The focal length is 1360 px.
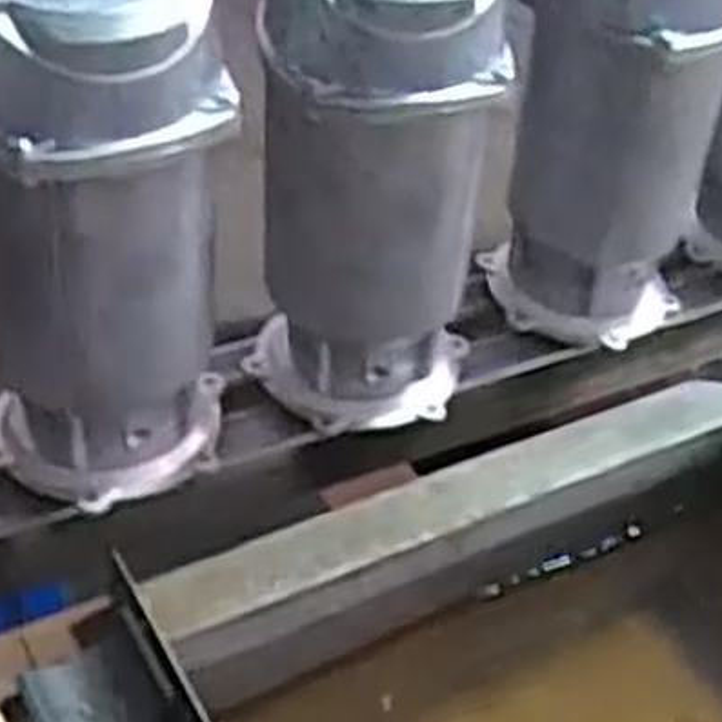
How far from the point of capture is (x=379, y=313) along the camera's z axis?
0.79 m

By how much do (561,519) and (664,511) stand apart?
9.4 cm

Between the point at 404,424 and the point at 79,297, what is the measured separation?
0.799ft

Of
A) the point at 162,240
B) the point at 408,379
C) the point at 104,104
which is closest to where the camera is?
the point at 104,104

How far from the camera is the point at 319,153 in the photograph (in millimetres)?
721

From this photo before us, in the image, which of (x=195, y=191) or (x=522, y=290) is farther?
(x=522, y=290)

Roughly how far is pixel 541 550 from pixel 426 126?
295 mm

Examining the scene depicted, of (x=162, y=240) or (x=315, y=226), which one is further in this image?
(x=315, y=226)

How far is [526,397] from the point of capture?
0.93 metres

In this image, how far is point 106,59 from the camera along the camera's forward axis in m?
0.61

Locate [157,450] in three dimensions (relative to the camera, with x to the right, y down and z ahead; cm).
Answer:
(-11.4, 5.0, 78.6)

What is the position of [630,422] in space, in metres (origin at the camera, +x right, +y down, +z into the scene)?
(0.173, 0.040, 0.870)

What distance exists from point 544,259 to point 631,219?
0.472 feet

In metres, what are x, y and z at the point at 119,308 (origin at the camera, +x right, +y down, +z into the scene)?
(-0.119, -0.027, 0.691)

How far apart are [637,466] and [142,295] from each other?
350mm

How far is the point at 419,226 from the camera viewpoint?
73.5 cm

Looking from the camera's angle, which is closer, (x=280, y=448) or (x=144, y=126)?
(x=144, y=126)

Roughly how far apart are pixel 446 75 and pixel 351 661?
35.4cm

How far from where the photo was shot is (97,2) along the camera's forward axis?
612 millimetres

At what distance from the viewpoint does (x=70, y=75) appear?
614 millimetres

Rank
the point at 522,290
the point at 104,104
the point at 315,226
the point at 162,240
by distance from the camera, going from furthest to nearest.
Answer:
the point at 522,290 > the point at 315,226 > the point at 162,240 > the point at 104,104

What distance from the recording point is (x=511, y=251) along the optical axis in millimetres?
970

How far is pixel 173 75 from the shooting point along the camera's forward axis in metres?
0.63
